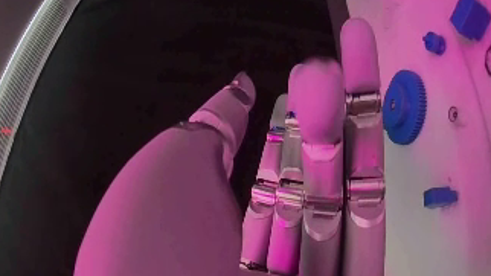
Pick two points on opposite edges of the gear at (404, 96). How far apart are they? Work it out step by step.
Real span ≈ 5.9 cm
Endpoints: (404, 70), (404, 144)
Span in the image = 144 − 70 = 74 px
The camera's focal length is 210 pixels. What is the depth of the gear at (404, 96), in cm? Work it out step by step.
Distance from the camera = focal length × real span / span in the image = 210 × 5.9 / 74 = 16.7 cm
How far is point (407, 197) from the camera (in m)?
0.156
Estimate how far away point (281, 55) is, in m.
0.737
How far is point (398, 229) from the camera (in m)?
0.165
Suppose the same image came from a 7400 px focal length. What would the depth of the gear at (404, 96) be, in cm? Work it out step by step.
Distance from the camera = focal length × real span / span in the image = 7400 × 5.9 / 74 = 590.0 cm
